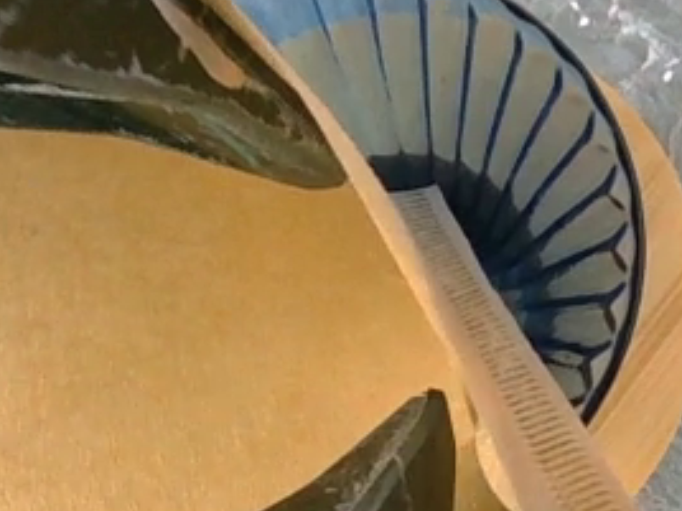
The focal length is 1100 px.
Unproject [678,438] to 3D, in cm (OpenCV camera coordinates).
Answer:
(9.6, 5.3, 30.3)

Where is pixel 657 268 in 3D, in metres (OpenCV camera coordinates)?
(0.057, 0.002, 0.193)

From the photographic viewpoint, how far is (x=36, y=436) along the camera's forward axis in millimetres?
173

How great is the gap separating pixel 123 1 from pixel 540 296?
0.337 feet

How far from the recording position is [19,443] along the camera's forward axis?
17.4 cm

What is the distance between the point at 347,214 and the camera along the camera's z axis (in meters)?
0.174

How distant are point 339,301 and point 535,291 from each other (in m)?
0.041

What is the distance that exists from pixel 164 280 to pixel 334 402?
0.104 feet

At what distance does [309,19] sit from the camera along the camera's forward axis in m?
0.185

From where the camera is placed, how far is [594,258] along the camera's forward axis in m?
0.189

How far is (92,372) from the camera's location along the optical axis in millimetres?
174

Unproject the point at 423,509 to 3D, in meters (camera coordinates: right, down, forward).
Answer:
(0.010, 0.029, 0.124)

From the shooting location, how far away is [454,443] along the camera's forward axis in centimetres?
14.5

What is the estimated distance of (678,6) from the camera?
0.328 metres

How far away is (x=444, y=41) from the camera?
0.611ft

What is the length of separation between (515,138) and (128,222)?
6.4 cm

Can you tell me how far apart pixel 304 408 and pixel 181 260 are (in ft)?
0.096
